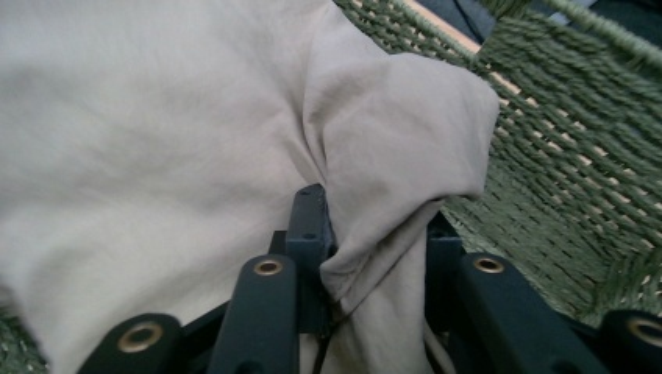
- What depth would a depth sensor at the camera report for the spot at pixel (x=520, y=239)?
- The depth is 0.226 m.
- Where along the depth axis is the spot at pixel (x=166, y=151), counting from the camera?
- 0.143 m.
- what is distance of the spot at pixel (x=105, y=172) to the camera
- It's 0.134 m away.
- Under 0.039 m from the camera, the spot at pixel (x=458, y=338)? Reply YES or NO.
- NO.
